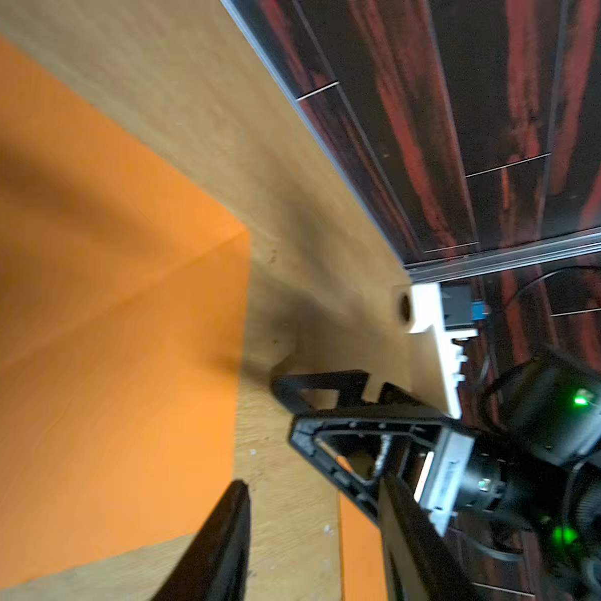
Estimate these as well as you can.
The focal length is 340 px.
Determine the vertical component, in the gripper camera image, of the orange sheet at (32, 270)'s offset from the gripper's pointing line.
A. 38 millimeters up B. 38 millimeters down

A

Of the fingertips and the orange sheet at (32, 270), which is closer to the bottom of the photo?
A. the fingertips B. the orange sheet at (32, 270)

A

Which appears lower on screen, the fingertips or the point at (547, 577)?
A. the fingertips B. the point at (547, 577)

B

